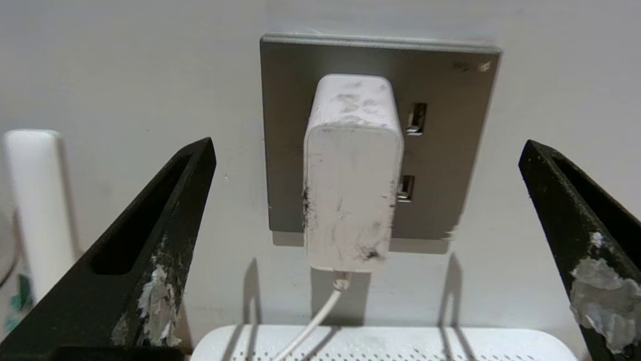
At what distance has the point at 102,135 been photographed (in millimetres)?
187

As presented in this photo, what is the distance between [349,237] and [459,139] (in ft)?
0.220

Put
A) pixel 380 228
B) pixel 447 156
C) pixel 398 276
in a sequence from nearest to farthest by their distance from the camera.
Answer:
pixel 380 228 < pixel 447 156 < pixel 398 276

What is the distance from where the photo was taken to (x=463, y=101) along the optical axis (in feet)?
0.539

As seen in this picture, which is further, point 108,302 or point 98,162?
point 98,162

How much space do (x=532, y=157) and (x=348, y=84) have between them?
0.069m

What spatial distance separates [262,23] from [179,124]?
5.8cm

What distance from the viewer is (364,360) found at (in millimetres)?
224

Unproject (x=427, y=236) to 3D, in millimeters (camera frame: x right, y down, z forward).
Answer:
(52, 27, 203)

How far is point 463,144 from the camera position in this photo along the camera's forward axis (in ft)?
0.573

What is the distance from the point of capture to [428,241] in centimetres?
21.6

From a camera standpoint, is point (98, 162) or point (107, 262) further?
point (98, 162)

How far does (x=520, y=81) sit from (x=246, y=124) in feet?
0.384

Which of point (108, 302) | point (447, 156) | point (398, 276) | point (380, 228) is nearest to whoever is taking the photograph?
point (108, 302)

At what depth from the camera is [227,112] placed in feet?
0.588

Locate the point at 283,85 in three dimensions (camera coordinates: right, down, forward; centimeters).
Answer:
(-1.5, -3.8, 16.4)

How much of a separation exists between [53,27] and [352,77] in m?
0.119

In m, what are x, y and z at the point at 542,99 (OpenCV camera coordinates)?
(0.094, -0.034, 0.172)

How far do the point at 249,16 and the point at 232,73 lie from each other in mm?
24

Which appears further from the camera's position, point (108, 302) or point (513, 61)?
point (513, 61)

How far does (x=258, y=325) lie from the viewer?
0.247 m

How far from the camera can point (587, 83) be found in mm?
168

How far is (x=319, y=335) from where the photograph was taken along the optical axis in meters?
0.238
